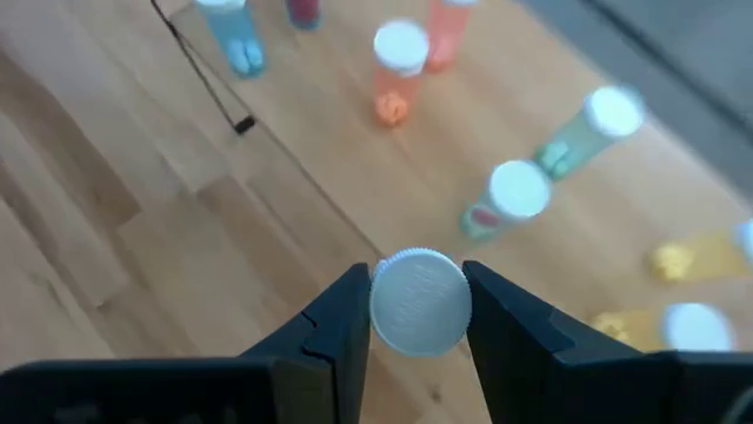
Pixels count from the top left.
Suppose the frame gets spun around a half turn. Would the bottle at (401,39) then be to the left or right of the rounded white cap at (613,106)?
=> right
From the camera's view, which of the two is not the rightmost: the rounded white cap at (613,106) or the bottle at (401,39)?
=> the bottle
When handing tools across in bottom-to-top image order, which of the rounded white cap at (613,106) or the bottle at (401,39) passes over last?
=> the bottle
